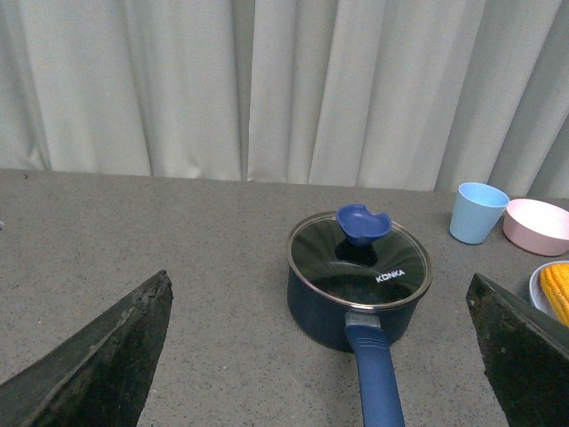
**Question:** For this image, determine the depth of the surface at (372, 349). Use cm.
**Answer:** 30.7 centimetres

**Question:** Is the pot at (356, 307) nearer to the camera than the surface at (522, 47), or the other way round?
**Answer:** the pot at (356, 307)

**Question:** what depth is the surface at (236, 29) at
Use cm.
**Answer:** 58.8 centimetres

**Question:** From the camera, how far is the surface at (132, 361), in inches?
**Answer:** 3.1 inches

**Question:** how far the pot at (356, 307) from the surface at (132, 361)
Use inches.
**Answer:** 11.7 inches

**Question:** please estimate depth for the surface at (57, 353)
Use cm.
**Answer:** 6.7 centimetres

